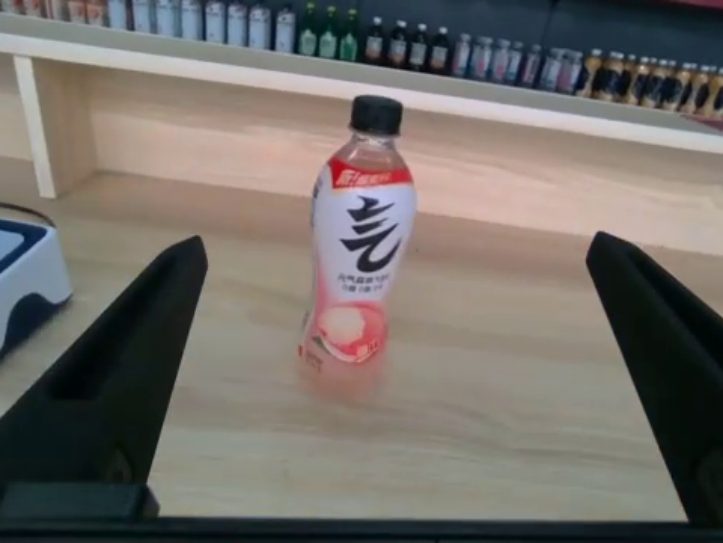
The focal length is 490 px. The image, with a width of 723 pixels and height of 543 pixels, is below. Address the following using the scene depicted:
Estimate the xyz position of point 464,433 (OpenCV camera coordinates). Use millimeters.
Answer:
(69, 109, 332)

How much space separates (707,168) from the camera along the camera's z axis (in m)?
0.59

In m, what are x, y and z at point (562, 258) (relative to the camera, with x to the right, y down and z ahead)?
(0.236, -0.015, 0.578)

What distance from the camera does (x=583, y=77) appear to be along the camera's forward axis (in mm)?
1857

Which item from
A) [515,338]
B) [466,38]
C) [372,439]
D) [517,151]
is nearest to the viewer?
[372,439]

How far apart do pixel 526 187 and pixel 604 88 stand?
1526 millimetres

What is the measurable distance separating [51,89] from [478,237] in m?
0.50

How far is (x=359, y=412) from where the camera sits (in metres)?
0.34

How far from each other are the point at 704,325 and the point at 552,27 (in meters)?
2.19

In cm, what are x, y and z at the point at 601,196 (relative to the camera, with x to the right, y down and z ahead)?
(30.3, -9.4, 62.1)

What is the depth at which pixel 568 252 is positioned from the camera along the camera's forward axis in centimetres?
59.7

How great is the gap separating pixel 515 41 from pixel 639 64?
0.46 meters

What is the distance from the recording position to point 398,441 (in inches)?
12.57

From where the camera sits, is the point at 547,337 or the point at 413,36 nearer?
the point at 547,337

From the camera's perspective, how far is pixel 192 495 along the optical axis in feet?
0.88

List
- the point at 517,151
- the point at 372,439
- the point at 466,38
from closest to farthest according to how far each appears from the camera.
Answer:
the point at 372,439, the point at 517,151, the point at 466,38

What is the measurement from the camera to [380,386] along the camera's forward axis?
36.0 centimetres

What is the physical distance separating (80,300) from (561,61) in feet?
6.22

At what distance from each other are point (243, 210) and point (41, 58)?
251 mm

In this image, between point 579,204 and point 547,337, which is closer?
point 547,337

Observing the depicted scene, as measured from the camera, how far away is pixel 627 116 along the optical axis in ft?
1.81

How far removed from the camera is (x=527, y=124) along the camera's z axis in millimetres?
527

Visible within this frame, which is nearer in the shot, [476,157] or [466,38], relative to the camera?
[476,157]
